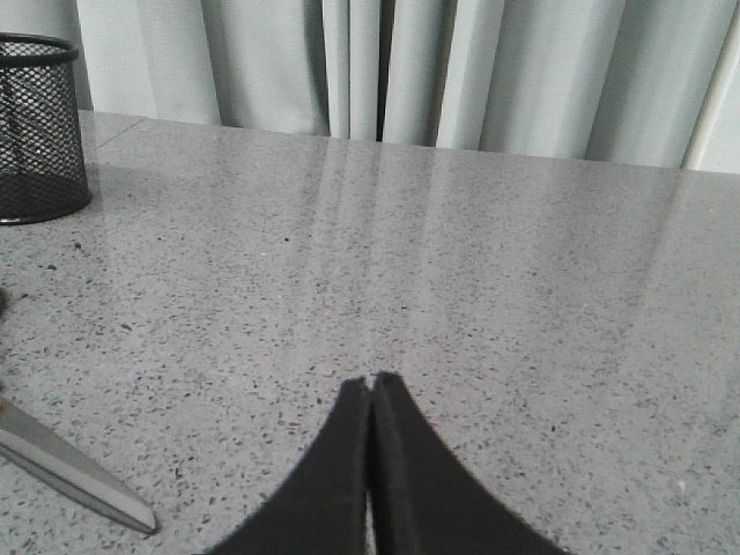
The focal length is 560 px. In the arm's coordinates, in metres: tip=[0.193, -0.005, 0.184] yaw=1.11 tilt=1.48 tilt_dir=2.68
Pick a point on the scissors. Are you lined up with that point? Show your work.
Scissors: at (29, 444)
Spot straight below the gripper: below the image
Offset right in the image ≈ -0.113 m
Offset up in the image ≈ 0.057 m
Image right, in the arm's axes = (cos(yaw), sin(yaw)) = (cos(1.11), sin(1.11)) = (0.445, 0.896)
Image up, in the arm's axes = (-sin(yaw), cos(yaw)) = (-0.896, 0.445)
Move = offset right * image right + offset up * image up = -0.113 * (0.445, 0.896) + 0.057 * (-0.896, 0.445) = (-0.101, -0.076) m
Target = tip + move = (0.193, -0.005) + (-0.101, -0.076) = (0.092, -0.081) m
Distance to move = sqrt((-0.101)^2 + (-0.076)^2) = 0.126 m
Lined up (within 0.02 m)? 0.126 >= 0.02, so no
